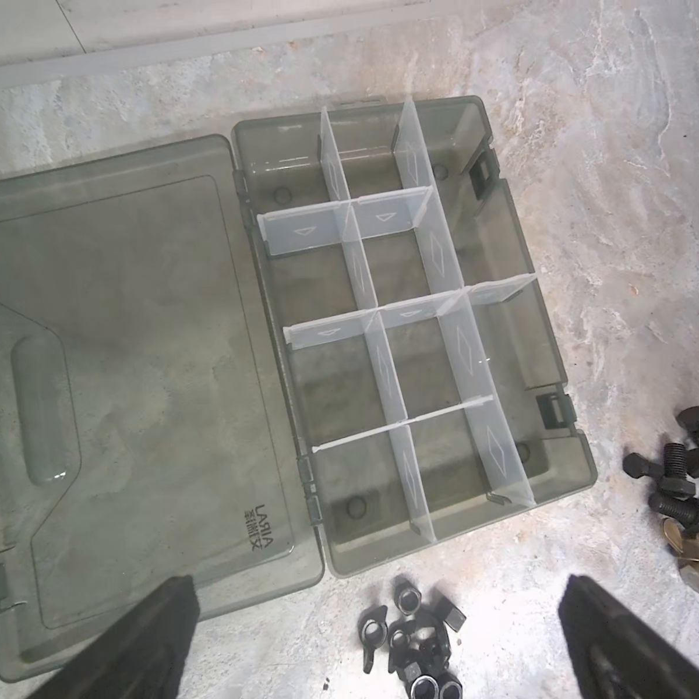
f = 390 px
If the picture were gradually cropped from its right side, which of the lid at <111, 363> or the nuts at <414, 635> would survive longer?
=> the lid
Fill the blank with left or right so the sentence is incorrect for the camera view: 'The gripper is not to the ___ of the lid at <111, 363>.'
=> right
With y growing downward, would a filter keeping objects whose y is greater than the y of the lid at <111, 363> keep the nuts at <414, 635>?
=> yes
